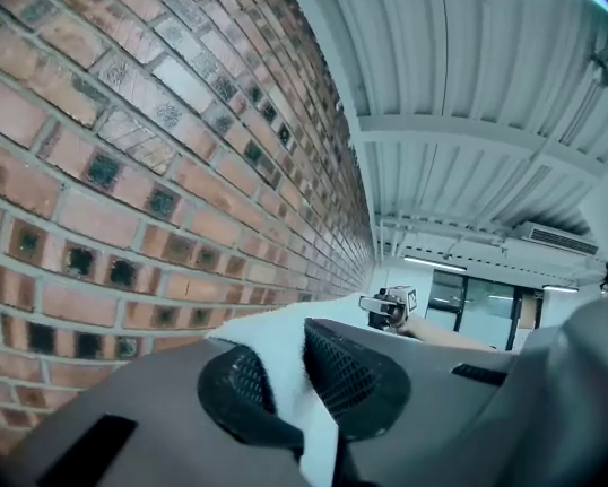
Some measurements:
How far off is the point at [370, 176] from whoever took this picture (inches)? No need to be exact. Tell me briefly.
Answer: The distance between the lens and the point at [370, 176] is 74 in.
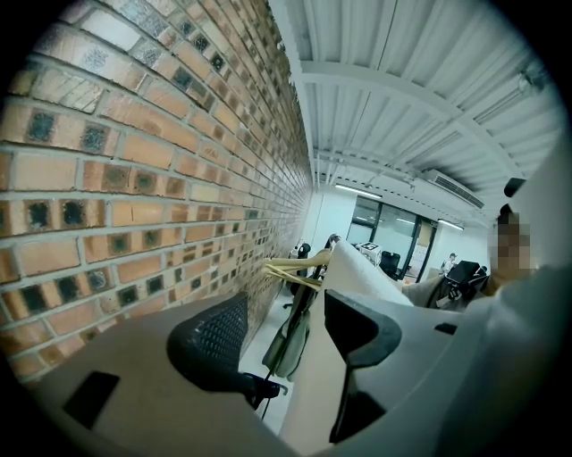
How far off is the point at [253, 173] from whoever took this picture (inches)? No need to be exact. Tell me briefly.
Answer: The distance between the lens and the point at [253, 173] is 23 in.
